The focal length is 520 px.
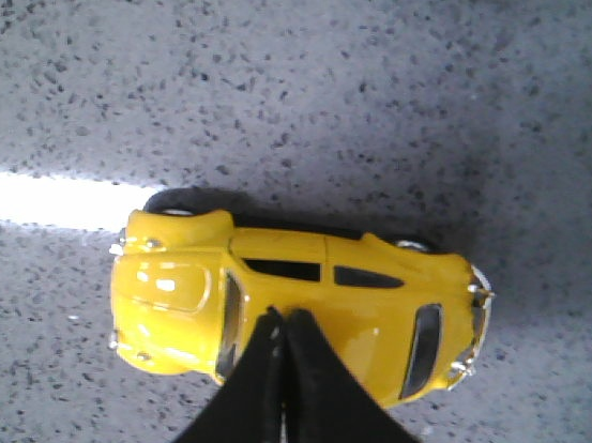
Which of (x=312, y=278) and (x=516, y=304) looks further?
(x=516, y=304)

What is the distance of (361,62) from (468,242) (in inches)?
2.47

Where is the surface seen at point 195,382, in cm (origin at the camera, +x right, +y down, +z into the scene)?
(-3.3, 5.2, 17.2)

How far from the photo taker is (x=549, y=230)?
0.16 meters

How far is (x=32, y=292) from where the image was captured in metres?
0.16

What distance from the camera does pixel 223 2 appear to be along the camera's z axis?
5.68 inches

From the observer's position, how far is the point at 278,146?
0.503 ft

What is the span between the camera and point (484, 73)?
0.15m

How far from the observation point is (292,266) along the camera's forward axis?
13.3cm

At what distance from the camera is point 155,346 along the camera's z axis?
13.6 cm

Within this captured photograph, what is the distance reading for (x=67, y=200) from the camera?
157 mm

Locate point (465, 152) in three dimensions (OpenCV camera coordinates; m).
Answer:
(0.049, -0.020, 0.154)

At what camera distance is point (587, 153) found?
0.506ft

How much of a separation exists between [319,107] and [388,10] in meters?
0.03

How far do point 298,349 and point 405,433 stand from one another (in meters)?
0.03

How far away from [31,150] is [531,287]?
0.512ft

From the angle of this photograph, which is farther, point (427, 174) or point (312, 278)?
point (427, 174)

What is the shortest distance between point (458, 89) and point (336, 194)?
4.6 centimetres

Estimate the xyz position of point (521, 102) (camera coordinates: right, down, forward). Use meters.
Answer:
(0.064, -0.034, 0.151)

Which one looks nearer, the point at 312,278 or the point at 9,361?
the point at 312,278

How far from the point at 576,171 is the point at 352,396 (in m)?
0.11
